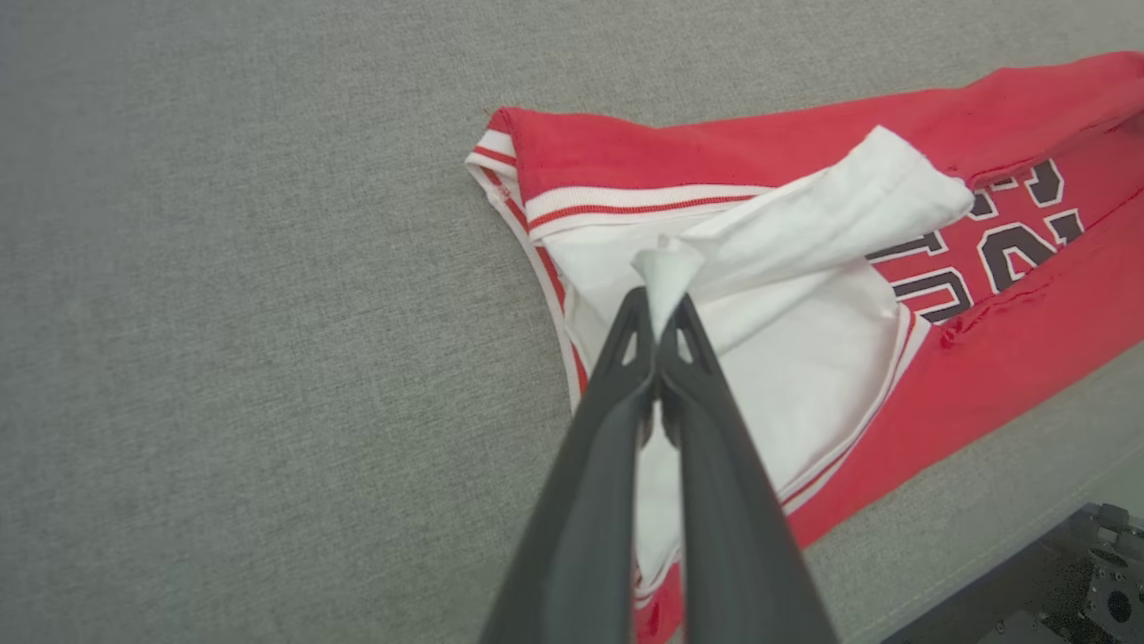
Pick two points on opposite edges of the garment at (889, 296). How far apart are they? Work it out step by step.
Physical span ≈ 18.1 cm
Edges: (872, 99), (906, 478)
Span in pixels = √((906 - 872)² + (478 - 99)²) = 381 px
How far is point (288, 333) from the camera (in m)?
0.167
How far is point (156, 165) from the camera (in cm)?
18.0
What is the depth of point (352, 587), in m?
0.149
